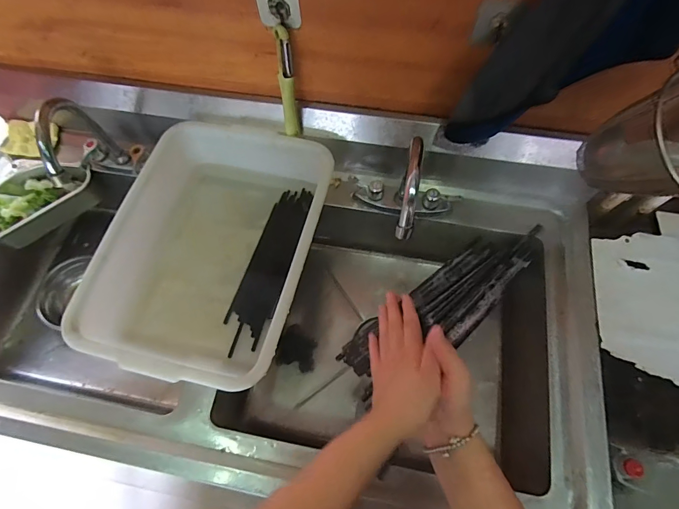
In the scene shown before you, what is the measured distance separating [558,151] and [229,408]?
0.693 meters

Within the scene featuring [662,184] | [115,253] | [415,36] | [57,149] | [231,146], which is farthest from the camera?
[57,149]

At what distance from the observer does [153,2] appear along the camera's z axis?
1.713 feet

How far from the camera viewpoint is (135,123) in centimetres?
76.4

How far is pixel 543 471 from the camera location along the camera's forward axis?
20.77 inches

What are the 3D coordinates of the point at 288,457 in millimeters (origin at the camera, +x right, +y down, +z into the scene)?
(-73, 293, 538)

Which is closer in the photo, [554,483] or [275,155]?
[554,483]

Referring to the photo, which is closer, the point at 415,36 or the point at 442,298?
the point at 442,298

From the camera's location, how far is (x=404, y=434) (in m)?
0.348

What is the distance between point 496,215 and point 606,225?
0.212 meters

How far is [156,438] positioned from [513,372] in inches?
23.37

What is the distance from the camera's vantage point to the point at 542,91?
465mm

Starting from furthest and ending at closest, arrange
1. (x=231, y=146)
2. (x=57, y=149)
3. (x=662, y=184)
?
(x=57, y=149), (x=231, y=146), (x=662, y=184)

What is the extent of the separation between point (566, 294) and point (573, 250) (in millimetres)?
84

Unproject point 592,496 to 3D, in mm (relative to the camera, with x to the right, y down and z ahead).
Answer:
(335, 320, 492)

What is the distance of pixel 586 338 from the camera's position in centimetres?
57.1

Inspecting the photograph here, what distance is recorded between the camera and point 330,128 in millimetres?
640

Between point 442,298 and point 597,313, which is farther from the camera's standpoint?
point 597,313

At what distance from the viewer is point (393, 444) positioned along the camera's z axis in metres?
0.346

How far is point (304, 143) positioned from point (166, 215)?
265mm

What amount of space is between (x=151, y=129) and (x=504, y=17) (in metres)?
0.630

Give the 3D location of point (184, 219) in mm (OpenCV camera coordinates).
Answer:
(-272, -62, 655)

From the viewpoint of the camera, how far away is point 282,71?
541 mm
